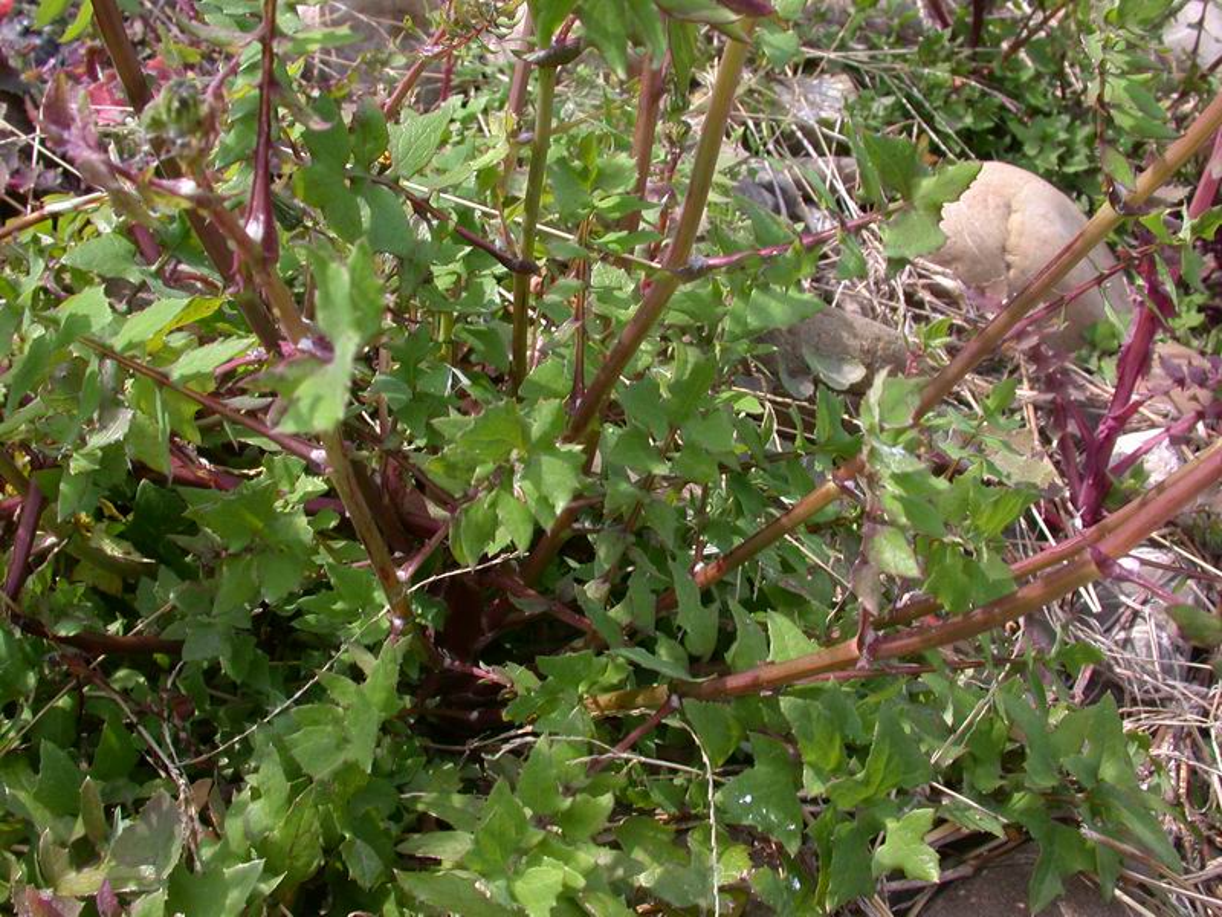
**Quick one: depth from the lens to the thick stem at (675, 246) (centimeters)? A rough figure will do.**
71 centimeters.

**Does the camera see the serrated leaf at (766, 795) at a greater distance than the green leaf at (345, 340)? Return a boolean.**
True

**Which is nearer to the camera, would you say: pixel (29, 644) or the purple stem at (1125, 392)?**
Pixel (29, 644).

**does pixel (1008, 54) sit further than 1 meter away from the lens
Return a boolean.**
True

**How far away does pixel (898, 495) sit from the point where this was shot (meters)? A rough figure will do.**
0.65 meters.

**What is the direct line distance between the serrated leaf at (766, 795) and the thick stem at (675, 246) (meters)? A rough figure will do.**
0.21 meters.

